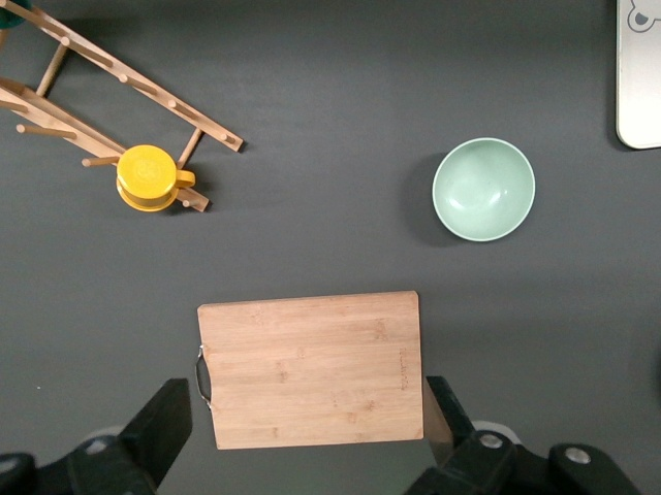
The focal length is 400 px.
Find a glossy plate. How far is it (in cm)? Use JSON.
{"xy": [482, 190], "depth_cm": 56.6}
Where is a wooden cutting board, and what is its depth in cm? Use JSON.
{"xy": [308, 370], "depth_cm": 61.3}
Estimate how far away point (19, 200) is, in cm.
59.4
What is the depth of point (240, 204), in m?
0.589
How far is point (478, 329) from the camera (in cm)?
61.1
